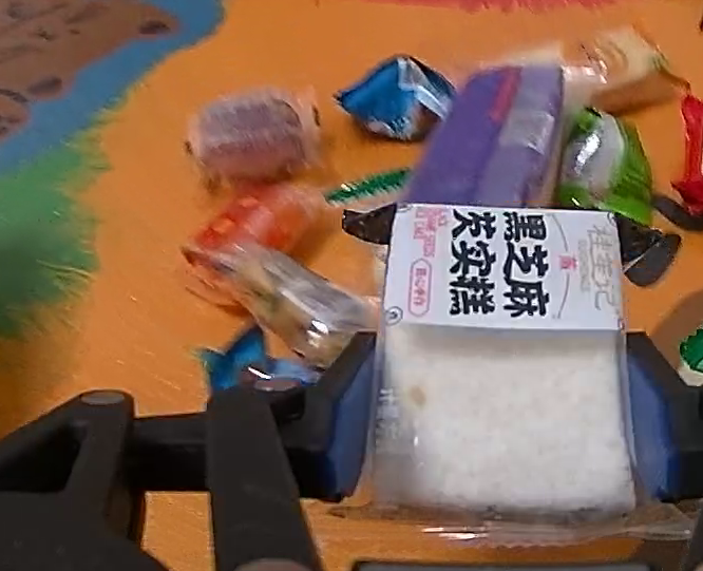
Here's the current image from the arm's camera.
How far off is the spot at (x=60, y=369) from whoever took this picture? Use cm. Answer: 26.4 centimeters
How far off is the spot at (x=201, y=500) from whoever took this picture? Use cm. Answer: 22.8 centimeters
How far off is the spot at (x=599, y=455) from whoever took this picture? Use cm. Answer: 12.4 centimeters
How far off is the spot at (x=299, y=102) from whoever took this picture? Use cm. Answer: 32.7 centimeters
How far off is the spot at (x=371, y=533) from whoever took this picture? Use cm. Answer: 21.3 centimeters
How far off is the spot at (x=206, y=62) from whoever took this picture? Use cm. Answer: 39.3 centimeters
